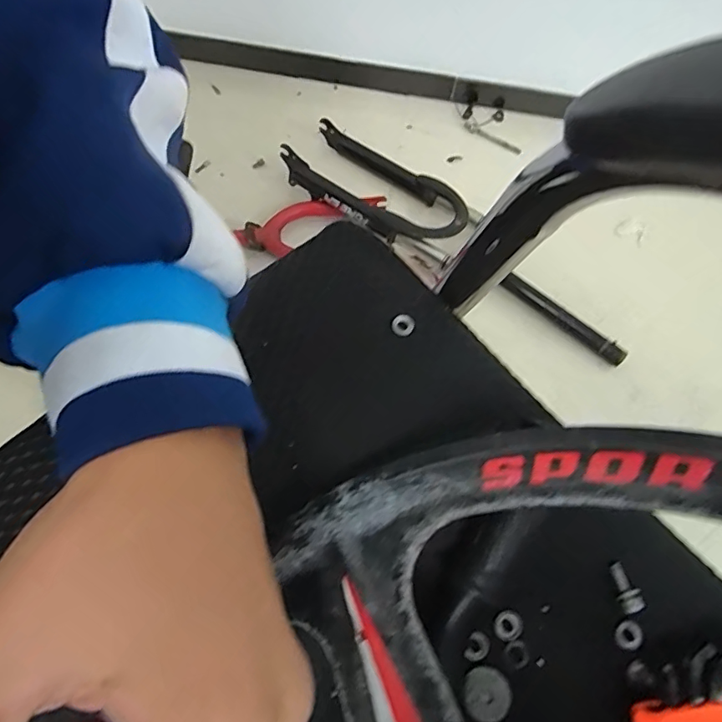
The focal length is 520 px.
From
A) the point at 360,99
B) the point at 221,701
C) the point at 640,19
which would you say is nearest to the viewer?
the point at 221,701

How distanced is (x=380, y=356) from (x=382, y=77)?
83.0 centimetres

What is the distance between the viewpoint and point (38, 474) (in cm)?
25.7

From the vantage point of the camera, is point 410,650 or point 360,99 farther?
point 360,99

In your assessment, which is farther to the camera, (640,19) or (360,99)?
(360,99)

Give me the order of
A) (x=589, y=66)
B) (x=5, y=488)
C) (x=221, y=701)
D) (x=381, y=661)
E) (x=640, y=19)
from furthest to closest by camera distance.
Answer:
(x=589, y=66) → (x=640, y=19) → (x=5, y=488) → (x=381, y=661) → (x=221, y=701)

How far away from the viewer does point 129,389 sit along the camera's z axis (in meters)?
0.147

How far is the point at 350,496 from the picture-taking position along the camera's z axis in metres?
0.238

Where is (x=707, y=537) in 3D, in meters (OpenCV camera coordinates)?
(0.183, 0.094, 0.274)

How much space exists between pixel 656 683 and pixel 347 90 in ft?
3.232

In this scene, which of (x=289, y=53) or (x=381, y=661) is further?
(x=289, y=53)

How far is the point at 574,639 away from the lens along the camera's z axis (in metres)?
0.249

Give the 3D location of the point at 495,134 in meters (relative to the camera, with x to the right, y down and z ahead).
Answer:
(0.245, -0.412, 0.942)

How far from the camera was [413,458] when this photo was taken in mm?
239

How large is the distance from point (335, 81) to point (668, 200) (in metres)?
0.621

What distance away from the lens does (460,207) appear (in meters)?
0.832

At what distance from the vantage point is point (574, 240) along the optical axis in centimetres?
88.3

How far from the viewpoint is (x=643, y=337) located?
78.4 centimetres

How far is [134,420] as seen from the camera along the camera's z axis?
0.147 metres

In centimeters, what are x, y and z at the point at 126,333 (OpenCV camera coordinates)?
(-6.8, -0.8, 15.1)

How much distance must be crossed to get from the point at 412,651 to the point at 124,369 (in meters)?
0.147

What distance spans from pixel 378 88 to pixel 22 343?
0.935 meters

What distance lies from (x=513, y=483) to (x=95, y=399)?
166 millimetres
